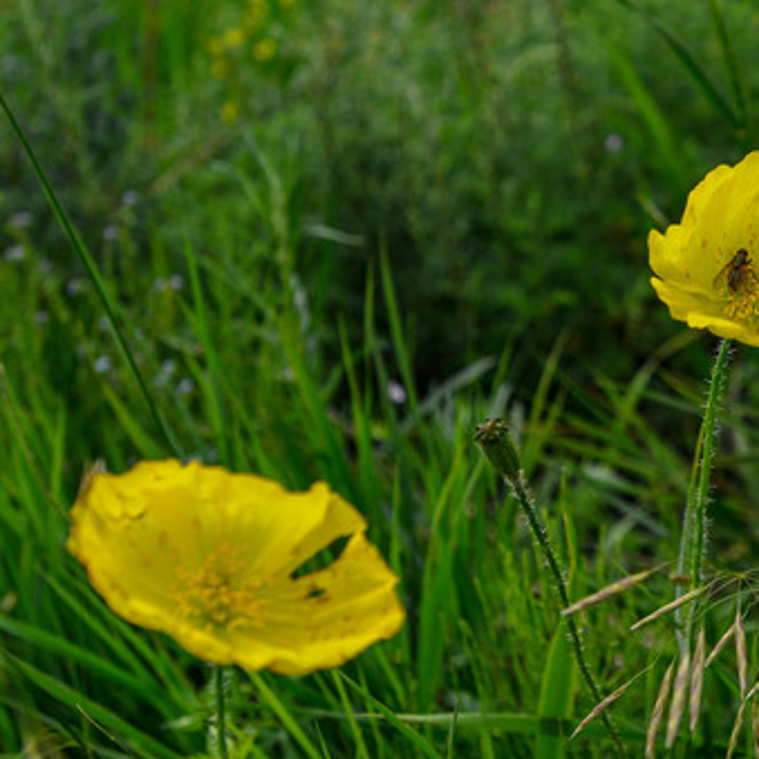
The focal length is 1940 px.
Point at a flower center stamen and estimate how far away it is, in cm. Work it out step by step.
Position in the image: (220, 592)
Opposite edges: (180, 569), (260, 619)
Size in pixels = sqrt((260 - 180)^2 + (619 - 569)^2) = 94 px
True size: about 1.4 cm
Distance from the camera = focal length * true size / size in pixels = 1940 * 1.4 / 94 = 28.9 cm
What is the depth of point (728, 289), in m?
0.309
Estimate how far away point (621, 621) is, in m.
0.403
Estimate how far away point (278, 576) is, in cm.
30.6
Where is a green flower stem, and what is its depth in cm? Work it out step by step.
Position in the image: (701, 493)
Opposite edges: (681, 650), (724, 339)
Size in pixels = sqrt((724 - 681)^2 + (650 - 339)^2) = 314 px
True size: about 5.0 cm
Distance from the camera = focal length * true size / size in pixels = 1940 * 5.0 / 314 = 30.9 cm
